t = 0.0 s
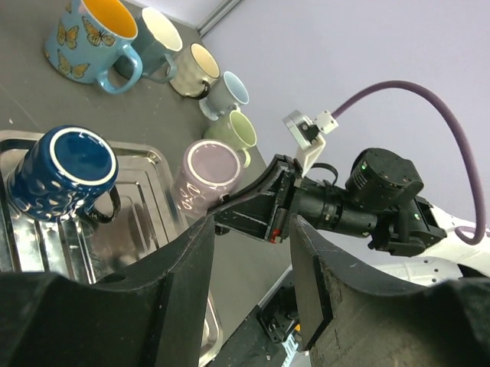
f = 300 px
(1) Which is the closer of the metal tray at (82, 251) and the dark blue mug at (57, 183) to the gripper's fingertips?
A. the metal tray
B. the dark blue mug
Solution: B. the dark blue mug
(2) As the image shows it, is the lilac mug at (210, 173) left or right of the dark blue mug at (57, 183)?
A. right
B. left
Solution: A. right
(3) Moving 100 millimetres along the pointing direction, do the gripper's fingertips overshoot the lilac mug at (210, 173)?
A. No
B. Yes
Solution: A. No
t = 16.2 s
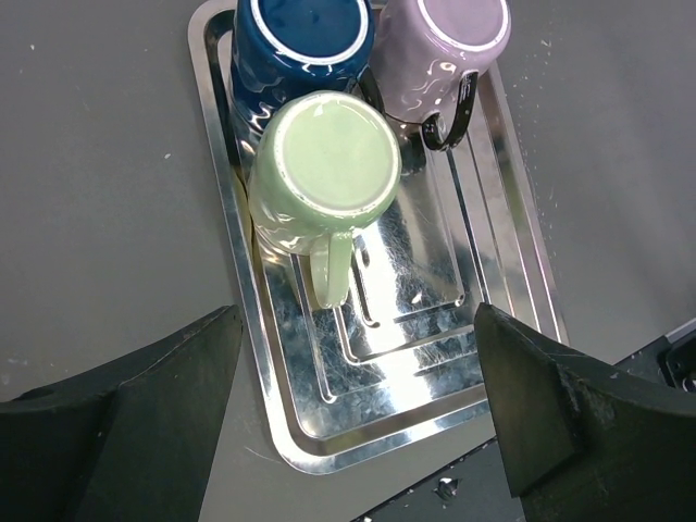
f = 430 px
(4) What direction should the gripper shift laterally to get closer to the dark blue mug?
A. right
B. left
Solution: B. left
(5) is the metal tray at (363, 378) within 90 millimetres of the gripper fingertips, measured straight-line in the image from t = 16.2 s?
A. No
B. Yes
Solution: A. No
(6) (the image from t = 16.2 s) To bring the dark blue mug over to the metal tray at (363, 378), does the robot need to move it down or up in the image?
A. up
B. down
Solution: B. down
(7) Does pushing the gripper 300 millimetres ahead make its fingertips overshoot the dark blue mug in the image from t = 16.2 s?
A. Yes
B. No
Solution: A. Yes
